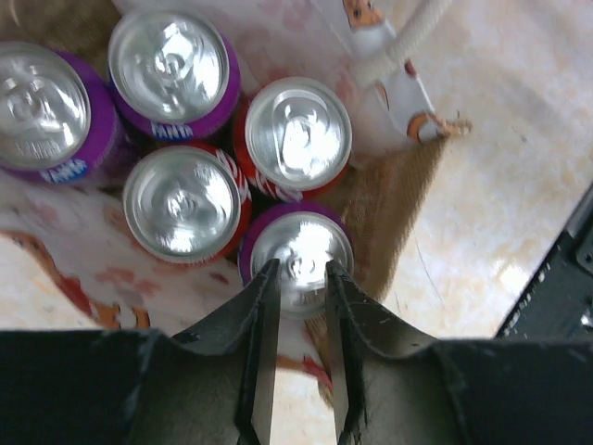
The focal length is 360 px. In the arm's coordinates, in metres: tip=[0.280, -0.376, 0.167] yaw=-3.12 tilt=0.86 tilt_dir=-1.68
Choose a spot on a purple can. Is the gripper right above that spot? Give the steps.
Purple can: pixel (173, 69)
Where the gripper would land: (293, 259)
Offset right in the picture ≈ -0.057 m
Offset up in the picture ≈ 0.093 m
Picture right, in the arm's axes = (cos(yaw), sin(yaw)) = (cos(-3.12), sin(-3.12)) = (-1.000, -0.022)
Picture up, in the arm's axes = (-sin(yaw), cos(yaw)) = (0.022, -1.000)
Move = offset right × picture right + offset up × picture up = -0.057 × (-1.000, -0.022) + 0.093 × (0.022, -1.000) = (0.059, -0.092) m
Goal = tip + move = (0.280, -0.376) + (0.059, -0.092) = (0.339, -0.468) m
Length of the move = √(0.059² + (-0.092)²) = 0.109 m
Lined up (within 0.02 m)? 0.109 ≥ 0.02, so no
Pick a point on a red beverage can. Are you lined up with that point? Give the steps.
Red beverage can: pixel (293, 130)
Where the gripper would land: (293, 259)
Offset right in the picture ≈ 0.000 m
Offset up in the picture ≈ 0.065 m
Picture right, in the arm's axes = (cos(yaw), sin(yaw)) = (cos(-3.12), sin(-3.12)) = (-1.000, -0.022)
Picture up, in the arm's axes = (-sin(yaw), cos(yaw)) = (0.022, -1.000)
Move = offset right × picture right + offset up × picture up = 0.000 × (-1.000, -0.022) + 0.065 × (0.022, -1.000) = (0.001, -0.065) m
Goal = tip + move = (0.280, -0.376) + (0.001, -0.065) = (0.281, -0.441) m
Length of the move = √(0.001² + (-0.065)²) = 0.065 m
Lined up (within 0.02 m)? 0.065 ≥ 0.02, so no
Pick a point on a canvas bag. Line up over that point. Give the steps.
Canvas bag: pixel (58, 222)
Where the gripper would land: (293, 259)
Offset right in the picture ≈ -0.117 m
Offset up in the picture ≈ 0.020 m
Picture right, in the arm's axes = (cos(yaw), sin(yaw)) = (cos(-3.12), sin(-3.12)) = (-1.000, -0.022)
Picture up, in the arm's axes = (-sin(yaw), cos(yaw)) = (0.022, -1.000)
Move = offset right × picture right + offset up × picture up = -0.117 × (-1.000, -0.022) + 0.020 × (0.022, -1.000) = (0.117, -0.017) m
Goal = tip + move = (0.280, -0.376) + (0.117, -0.017) = (0.397, -0.393) m
Length of the move = √(0.117² + (-0.017)²) = 0.118 m
Lined up before moving (within 0.02 m)? 0.118 ≥ 0.02, so no
